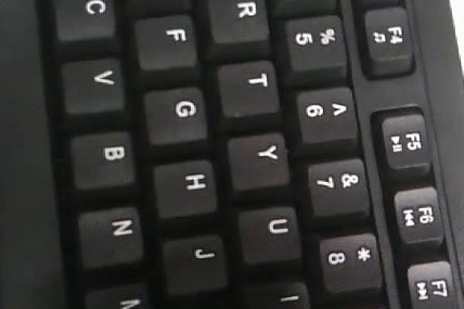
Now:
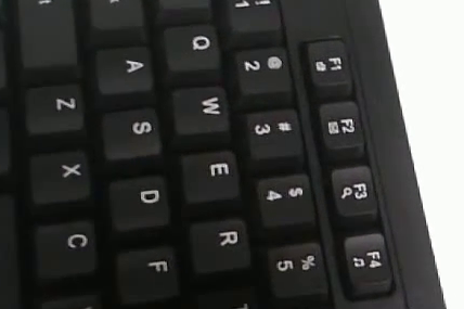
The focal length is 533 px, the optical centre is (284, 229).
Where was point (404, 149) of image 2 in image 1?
out of view
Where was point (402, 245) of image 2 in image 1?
[424, 26]
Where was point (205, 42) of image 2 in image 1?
out of view
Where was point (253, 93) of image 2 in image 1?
out of view
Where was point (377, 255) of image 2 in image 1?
[398, 30]
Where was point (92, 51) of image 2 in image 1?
out of view
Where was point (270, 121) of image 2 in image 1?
out of view
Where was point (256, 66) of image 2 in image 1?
out of view
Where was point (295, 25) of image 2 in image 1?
out of view
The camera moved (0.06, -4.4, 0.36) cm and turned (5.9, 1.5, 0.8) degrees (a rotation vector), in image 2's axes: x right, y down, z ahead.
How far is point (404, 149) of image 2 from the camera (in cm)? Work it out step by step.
In image 1: out of view, so can't triangulate
Depth by eye ≈ 15.2 cm
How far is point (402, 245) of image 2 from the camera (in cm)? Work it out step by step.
In image 1: (424, 26)
Lens distortion: small
Without the rotation = (424, 26) rotated by (-5.9, -1.5, -0.8) degrees = (402, 86)
Shift in y = 86 − 245 = -159 px
Pixels from centre = 86 − 229 = -143 px
Depth = (focal length × move down − pixels from centre × move ahead) / shift = (533 × (-4.4) − (-143) × 0.36) / (-159) = (-2345.2 − (-51.48)) / (-159) = -2293.72 / (-159) = 14.4 cm
